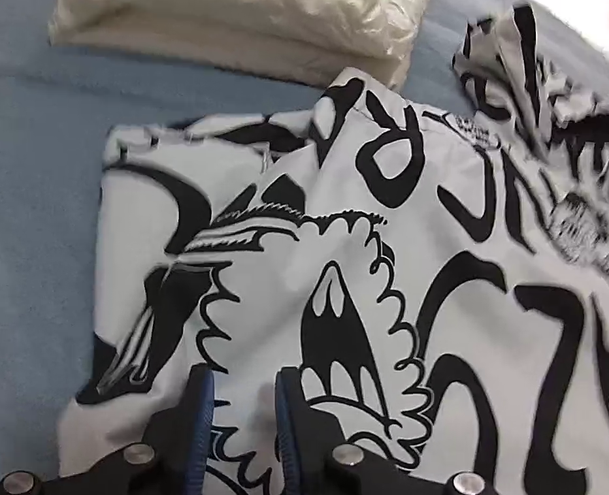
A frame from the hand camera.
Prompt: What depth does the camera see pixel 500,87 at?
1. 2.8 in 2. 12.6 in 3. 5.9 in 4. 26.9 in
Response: 2

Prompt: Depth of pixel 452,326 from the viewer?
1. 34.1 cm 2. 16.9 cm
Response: 2

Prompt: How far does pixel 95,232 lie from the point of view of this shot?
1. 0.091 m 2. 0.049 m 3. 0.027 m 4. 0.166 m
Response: 4

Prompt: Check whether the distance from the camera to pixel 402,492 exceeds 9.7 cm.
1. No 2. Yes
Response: 1

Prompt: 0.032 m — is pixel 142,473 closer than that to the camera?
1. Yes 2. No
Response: 2

